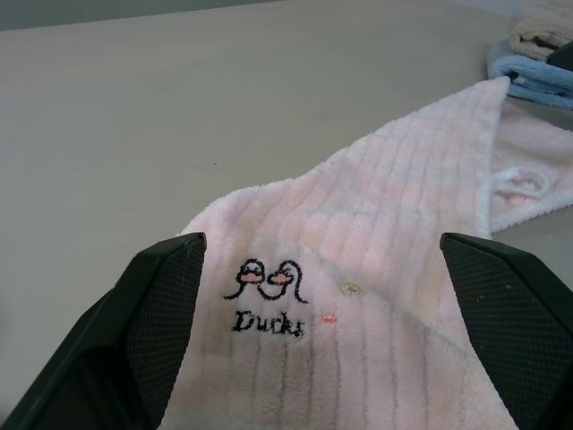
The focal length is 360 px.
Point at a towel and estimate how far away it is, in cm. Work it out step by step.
Pixel: (540, 82)
Opposite edges: (523, 98), (539, 62)
Size in the image = sqrt((539 - 523)**2 + (98 - 62)**2) = 39 px
Physical size ~ 4.0 cm
Depth = focal length * physical size / size in the image = 360 * 4.0 / 39 = 36.9 cm
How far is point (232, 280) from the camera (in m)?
0.14
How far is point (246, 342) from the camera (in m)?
0.13
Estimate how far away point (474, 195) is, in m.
0.22
